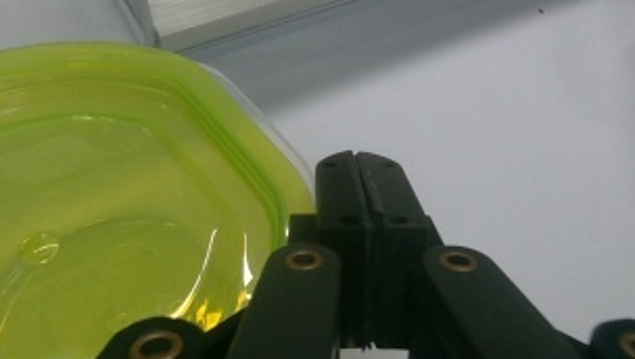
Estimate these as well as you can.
Looking through the camera, the spot at pixel (x=82, y=57) is about 161 mm away.
A straight line from the spot at pixel (x=203, y=188) to the spot at pixel (x=268, y=30) would be 91 mm long.
The distance between the lens and the spot at pixel (x=218, y=297) is 136 mm.
From the lens, the spot at pixel (x=268, y=30) is about 210 mm away.
Seen from the camera, of the spot at pixel (x=203, y=188) and the spot at pixel (x=364, y=178) the further one is the spot at pixel (x=203, y=188).
The spot at pixel (x=356, y=355) has a depth from the camera of 140 mm.
Seen from the camera, the spot at pixel (x=575, y=151) lies at a depth of 193 mm.
